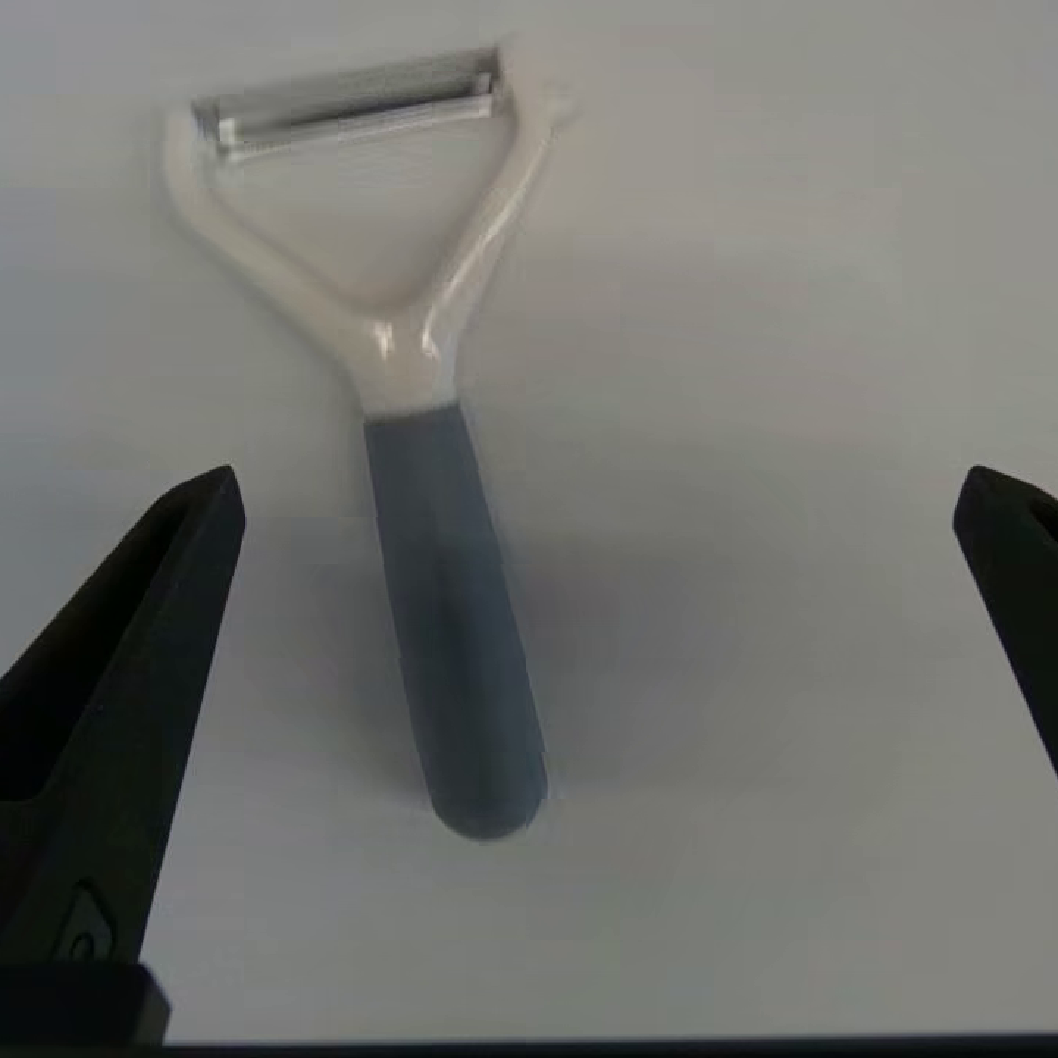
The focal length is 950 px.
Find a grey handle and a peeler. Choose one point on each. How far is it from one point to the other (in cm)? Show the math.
Grey handle: at (457, 634), depth ≈ 17.5 cm
Peeler: at (391, 343), depth ≈ 18.0 cm
Difference in the image plane ≈ 5.6 cm
Depth difference = 18.0 − 17.5 = 0.5 cm
Distance = √(difference in the image plane² + depth difference²) = √(5.6² + 0.5²) = 5.6 cm
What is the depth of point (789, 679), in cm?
20.1
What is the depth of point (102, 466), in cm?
18.3
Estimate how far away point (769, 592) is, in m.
0.20
